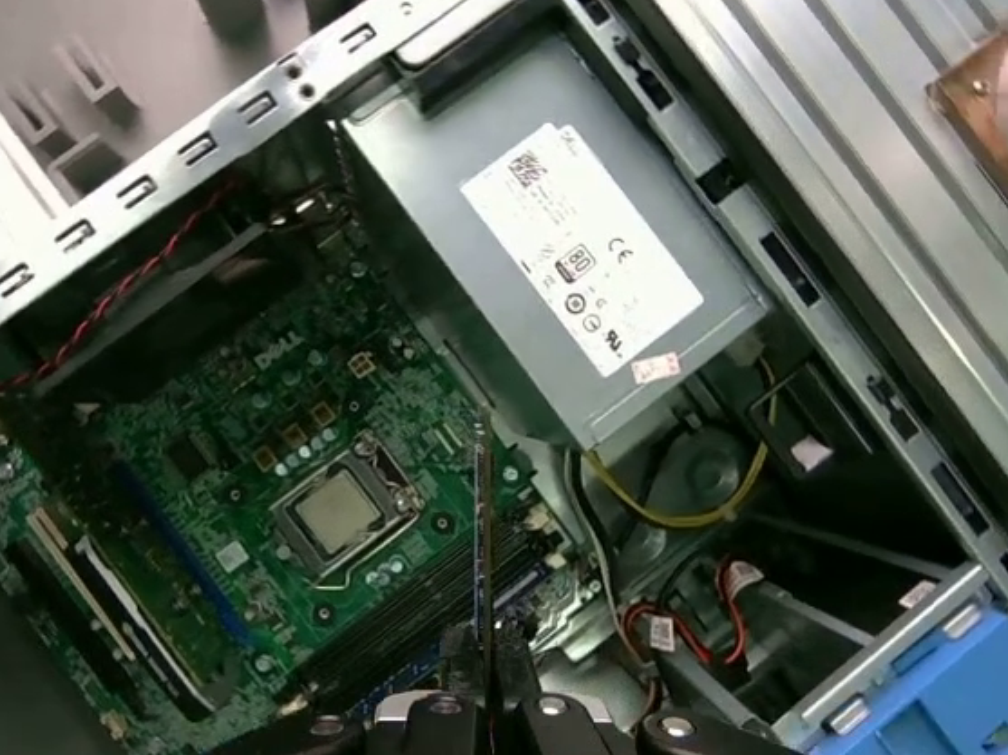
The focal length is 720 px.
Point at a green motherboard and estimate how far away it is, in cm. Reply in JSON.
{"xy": [290, 480], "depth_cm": 36.3}
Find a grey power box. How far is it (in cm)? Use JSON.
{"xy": [580, 281], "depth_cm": 23.3}
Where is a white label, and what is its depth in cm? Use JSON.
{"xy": [547, 200], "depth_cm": 23.3}
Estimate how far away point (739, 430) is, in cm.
38.7
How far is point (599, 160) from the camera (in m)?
0.235
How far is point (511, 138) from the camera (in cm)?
23.3
